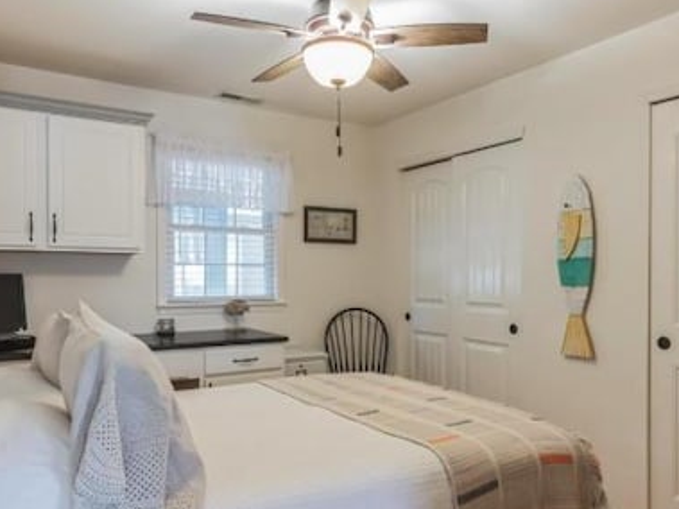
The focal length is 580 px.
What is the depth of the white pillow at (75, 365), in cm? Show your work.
Endpoints: (93, 331), (65, 407)
Real size ≈ 19.7 cm
Apparent size = √((93 - 65)² + (407 - 331)²) = 81 px
Depth = focal length × real size / apparent size = 580 × 19.7 / 81 = 141.1 cm
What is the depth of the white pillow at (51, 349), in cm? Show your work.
Endpoints: (62, 310), (48, 383)
Real size ≈ 26.1 cm
Apparent size = √((62 - 48)² + (383 - 310)²) = 74 px
Depth = focal length × real size / apparent size = 580 × 26.1 / 74 = 204.6 cm
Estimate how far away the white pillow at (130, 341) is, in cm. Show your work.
Endpoints: (78, 304), (173, 386)
Real size ≈ 31.6 cm
Apparent size = √((173 - 78)² + (386 - 304)²) = 125 px
Depth = focal length × real size / apparent size = 580 × 31.6 / 125 = 146.6 cm
